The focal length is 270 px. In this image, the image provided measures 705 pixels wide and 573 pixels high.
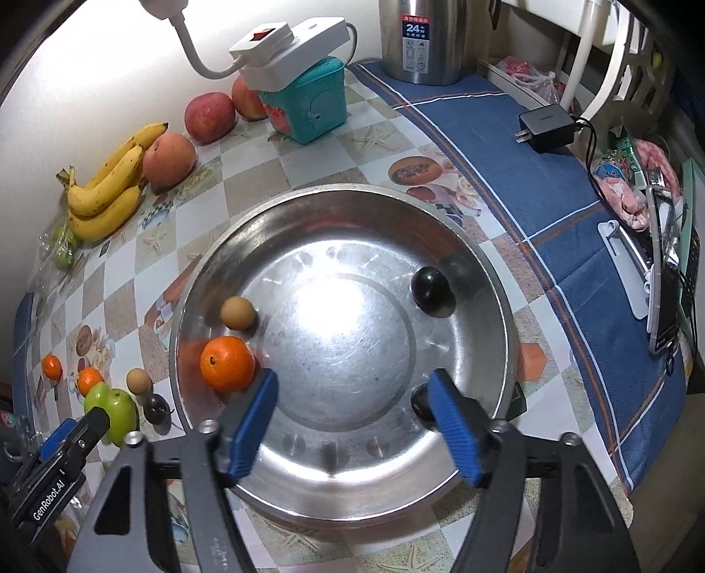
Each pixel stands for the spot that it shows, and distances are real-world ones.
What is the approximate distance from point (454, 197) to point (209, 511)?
254mm

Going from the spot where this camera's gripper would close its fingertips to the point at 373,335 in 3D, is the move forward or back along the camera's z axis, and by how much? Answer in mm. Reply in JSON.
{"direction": "forward", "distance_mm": 57}

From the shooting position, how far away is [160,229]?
24.3cm

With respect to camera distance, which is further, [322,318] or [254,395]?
[322,318]

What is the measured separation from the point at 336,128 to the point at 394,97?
10.2cm

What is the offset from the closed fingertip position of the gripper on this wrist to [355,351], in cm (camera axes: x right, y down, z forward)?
(0.2, -0.3, 5.5)

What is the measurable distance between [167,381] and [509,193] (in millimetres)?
359

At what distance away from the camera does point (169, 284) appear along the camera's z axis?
8.61 inches

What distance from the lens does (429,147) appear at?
0.235m

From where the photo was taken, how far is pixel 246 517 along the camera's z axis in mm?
149

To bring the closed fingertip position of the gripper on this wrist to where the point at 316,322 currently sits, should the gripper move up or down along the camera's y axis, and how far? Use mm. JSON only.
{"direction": "up", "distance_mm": 23}

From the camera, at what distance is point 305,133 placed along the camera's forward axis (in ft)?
0.795

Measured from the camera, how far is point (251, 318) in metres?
0.186

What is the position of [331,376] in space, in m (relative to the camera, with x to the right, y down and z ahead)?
(-0.014, 0.050, 0.181)

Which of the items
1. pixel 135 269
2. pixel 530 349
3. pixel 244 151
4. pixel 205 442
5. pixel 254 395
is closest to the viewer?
pixel 205 442

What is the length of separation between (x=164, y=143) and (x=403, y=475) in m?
0.398

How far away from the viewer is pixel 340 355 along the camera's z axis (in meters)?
0.185

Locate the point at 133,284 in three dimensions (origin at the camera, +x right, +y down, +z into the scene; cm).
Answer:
(-23.8, -2.0, 22.5)

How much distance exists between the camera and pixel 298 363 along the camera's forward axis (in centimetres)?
18.6

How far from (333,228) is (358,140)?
0.124 metres

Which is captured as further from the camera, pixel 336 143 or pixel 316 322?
pixel 336 143

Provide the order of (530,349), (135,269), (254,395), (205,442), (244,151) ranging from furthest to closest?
(244,151) > (135,269) > (530,349) > (254,395) > (205,442)

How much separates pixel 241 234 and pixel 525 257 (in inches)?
9.11

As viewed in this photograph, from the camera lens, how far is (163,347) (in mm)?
201

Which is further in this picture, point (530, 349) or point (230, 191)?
point (230, 191)

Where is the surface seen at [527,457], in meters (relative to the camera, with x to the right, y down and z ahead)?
(0.049, 0.043, 0.055)

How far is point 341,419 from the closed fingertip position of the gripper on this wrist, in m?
0.060
